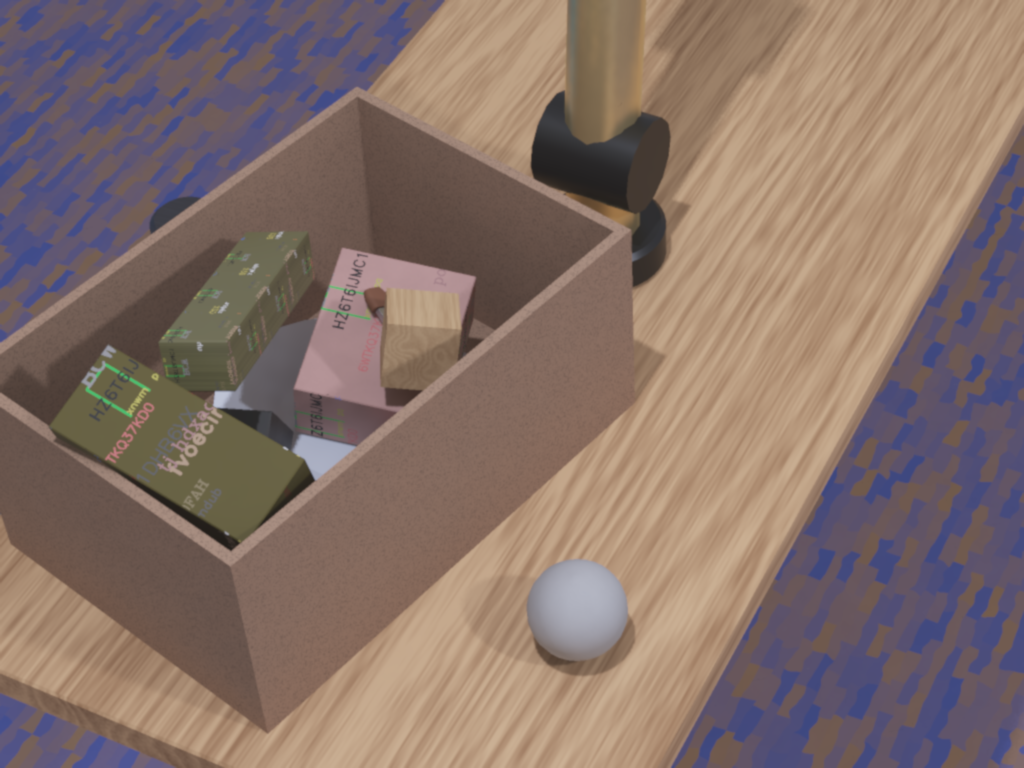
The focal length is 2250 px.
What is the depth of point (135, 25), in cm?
361.5
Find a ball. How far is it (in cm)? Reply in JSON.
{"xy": [577, 609], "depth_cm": 144.5}
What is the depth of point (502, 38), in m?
1.972
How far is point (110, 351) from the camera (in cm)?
142.2
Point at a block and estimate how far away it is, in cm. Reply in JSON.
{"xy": [418, 337], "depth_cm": 151.3}
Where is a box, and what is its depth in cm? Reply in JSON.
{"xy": [180, 449], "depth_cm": 139.4}
